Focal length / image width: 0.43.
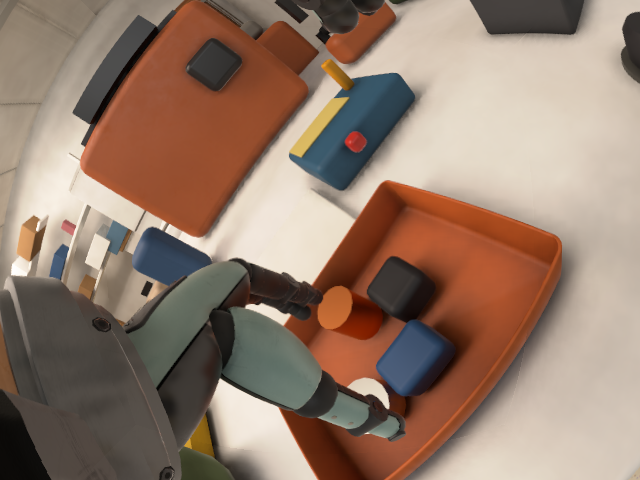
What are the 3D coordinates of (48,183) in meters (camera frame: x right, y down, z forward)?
(-3.660, -0.762, 2.318)

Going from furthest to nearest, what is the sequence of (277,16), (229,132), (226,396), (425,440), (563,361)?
(277,16)
(229,132)
(226,396)
(425,440)
(563,361)

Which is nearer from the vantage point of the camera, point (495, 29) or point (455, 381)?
point (455, 381)

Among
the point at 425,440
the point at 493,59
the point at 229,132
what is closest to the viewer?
the point at 425,440

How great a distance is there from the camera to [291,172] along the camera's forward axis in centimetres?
62.7

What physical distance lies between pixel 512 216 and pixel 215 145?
810mm

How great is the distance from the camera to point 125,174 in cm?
68.9

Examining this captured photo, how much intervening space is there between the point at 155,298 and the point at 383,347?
23.2cm

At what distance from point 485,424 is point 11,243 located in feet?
17.268

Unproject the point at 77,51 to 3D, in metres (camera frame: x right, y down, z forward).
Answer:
(-3.016, -2.344, 1.825)

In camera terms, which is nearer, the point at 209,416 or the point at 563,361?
the point at 563,361

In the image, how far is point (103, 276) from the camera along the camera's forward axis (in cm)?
318.3

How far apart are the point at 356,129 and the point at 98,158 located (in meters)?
0.786

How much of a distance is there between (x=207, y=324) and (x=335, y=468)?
22.5 centimetres

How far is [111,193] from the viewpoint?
2010 millimetres

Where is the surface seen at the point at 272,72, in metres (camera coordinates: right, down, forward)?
(-0.151, -0.532, 0.746)

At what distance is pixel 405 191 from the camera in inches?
10.75

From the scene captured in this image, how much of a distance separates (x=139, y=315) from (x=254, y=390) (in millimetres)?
39

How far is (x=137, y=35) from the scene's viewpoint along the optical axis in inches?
20.38

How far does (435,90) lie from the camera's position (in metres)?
0.382

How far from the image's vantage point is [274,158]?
30.45 inches

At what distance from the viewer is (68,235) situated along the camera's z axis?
271.5 cm
